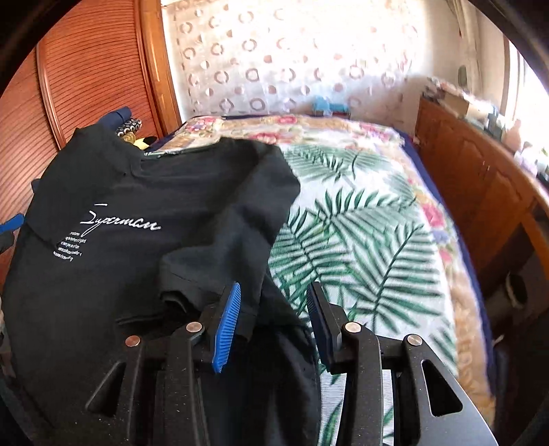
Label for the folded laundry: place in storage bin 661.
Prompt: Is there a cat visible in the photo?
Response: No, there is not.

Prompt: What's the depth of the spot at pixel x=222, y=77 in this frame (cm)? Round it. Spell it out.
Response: one hundred fifty-four centimetres

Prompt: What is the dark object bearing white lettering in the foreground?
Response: It is a black garment.

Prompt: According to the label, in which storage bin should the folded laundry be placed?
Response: Storage bin 661.

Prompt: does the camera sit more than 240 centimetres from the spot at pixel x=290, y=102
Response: no

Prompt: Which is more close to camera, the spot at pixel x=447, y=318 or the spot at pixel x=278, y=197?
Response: the spot at pixel x=447, y=318

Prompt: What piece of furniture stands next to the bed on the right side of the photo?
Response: A wooden cabinet.

